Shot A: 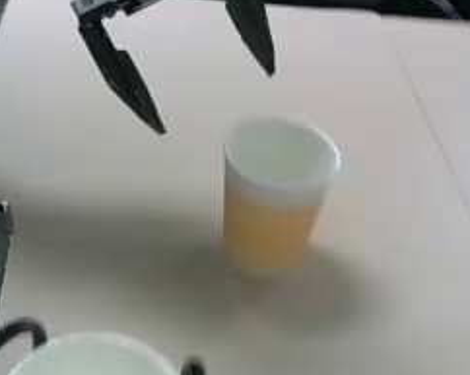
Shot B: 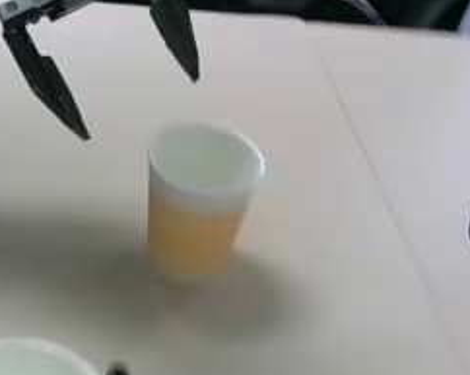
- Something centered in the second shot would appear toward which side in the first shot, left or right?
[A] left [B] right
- B
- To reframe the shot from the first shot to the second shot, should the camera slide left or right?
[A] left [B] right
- B
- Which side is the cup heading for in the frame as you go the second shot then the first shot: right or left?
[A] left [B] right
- B
